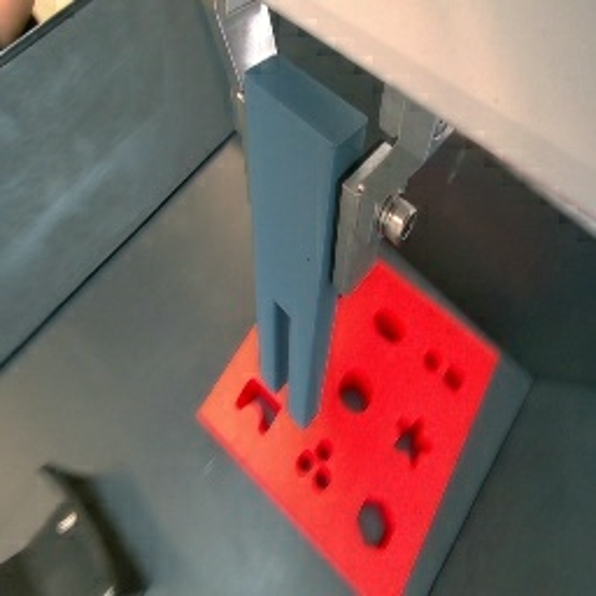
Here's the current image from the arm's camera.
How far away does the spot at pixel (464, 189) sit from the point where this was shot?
About 0.389 m

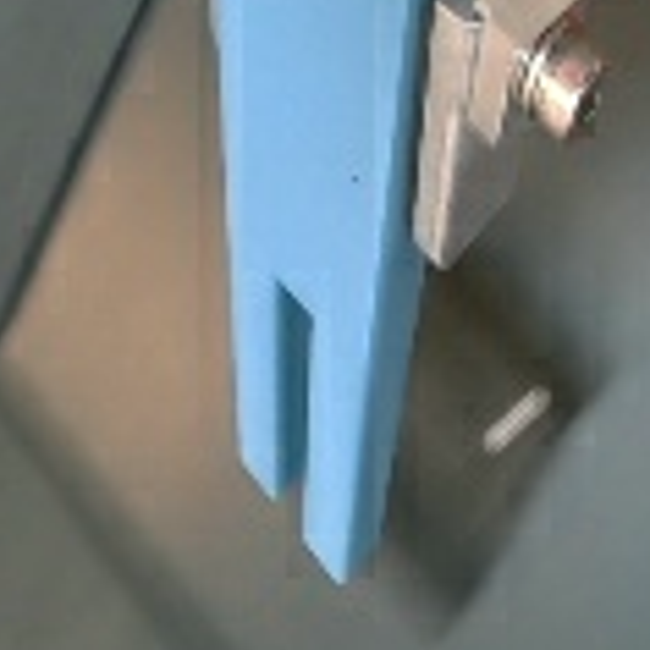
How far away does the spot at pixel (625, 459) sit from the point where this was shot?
About 0.395 m

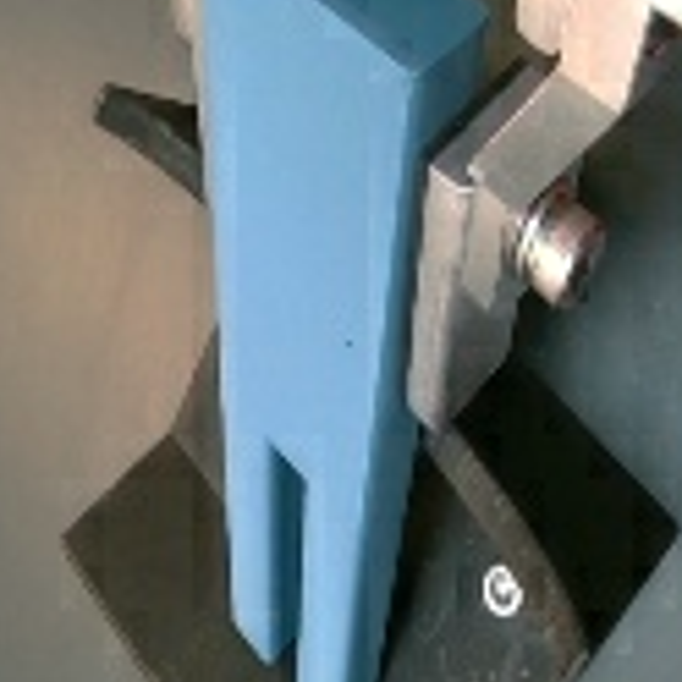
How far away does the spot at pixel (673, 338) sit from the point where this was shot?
About 0.190 m

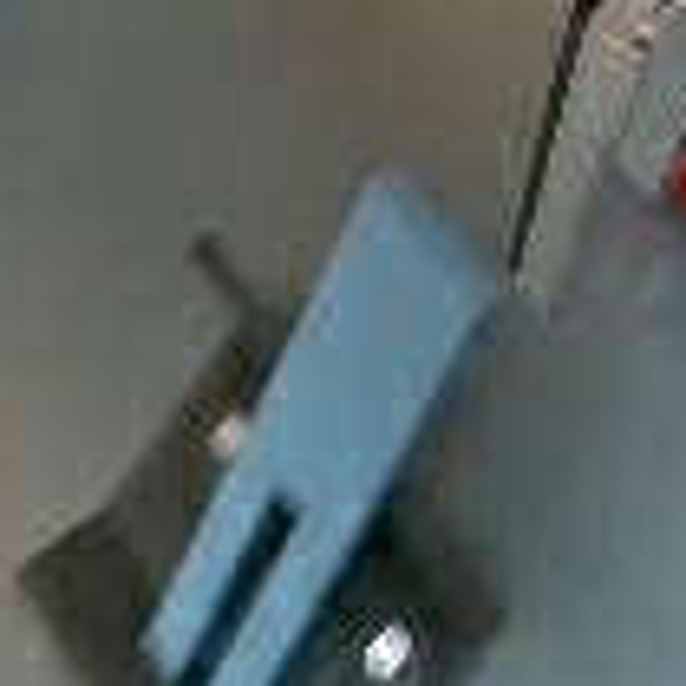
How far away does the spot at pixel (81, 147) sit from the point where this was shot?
About 0.398 m

